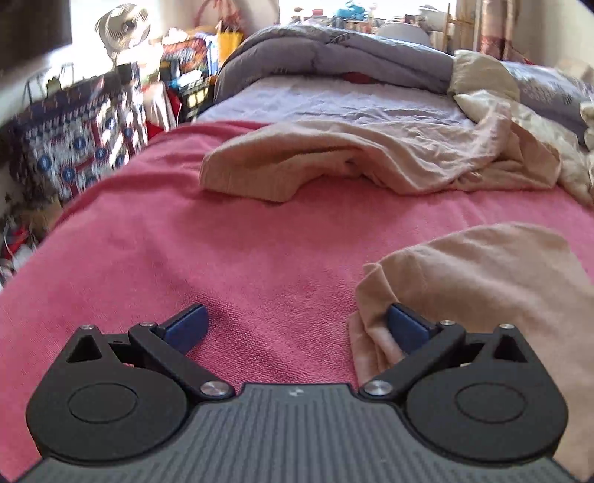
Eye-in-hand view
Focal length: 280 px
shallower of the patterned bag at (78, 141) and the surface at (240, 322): surface at (240, 322)
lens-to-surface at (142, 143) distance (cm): 121.3
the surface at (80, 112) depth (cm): 79.3
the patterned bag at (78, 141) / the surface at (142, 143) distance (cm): 40.6
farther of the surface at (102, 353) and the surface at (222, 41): surface at (222, 41)
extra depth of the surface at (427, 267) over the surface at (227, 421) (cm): 8.4
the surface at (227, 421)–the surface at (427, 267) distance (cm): 12.1
